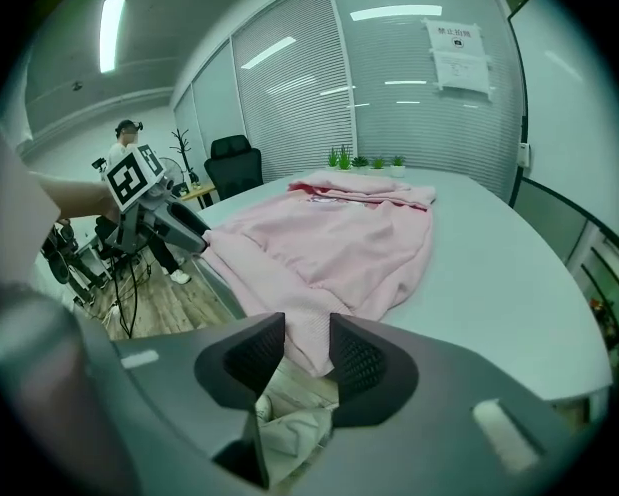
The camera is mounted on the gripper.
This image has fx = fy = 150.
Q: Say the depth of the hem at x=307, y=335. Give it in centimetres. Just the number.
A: 10.4
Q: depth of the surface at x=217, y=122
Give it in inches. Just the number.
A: 54.0
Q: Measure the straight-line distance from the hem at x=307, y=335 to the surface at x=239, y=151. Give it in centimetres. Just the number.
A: 152.3
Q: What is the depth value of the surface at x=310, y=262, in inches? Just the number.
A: 6.0
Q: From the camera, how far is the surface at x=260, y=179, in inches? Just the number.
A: 52.8
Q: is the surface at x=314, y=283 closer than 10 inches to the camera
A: yes
